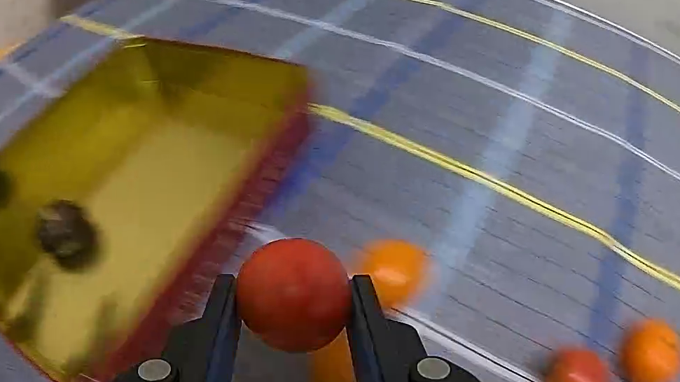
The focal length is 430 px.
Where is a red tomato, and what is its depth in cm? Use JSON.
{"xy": [293, 287], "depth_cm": 10.3}
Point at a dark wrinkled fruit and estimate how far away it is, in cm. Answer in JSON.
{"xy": [68, 237], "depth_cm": 23.8}
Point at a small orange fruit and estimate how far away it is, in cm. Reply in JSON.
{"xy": [398, 265], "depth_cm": 19.7}
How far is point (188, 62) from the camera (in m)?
0.325
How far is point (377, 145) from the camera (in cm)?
29.2
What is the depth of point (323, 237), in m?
0.248
